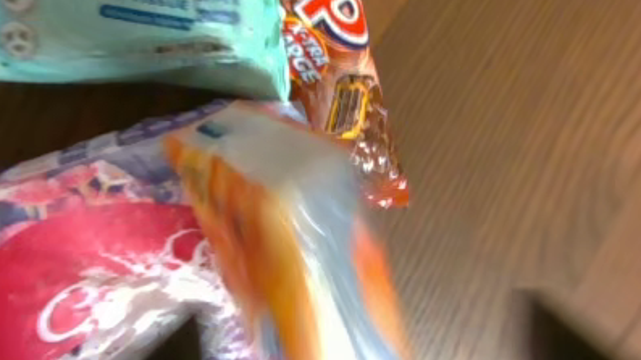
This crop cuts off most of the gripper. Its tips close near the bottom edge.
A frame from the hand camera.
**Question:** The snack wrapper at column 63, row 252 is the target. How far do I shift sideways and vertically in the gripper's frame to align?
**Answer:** left 9.1 centimeters, then down 2.6 centimeters

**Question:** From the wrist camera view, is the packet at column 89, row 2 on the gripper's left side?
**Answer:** yes

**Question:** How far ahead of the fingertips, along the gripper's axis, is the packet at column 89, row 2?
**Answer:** 11.9 centimeters

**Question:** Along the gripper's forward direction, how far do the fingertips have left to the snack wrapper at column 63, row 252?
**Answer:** 6.3 centimeters

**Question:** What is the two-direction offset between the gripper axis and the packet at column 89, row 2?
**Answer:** left 9.4 centimeters, then up 4.2 centimeters

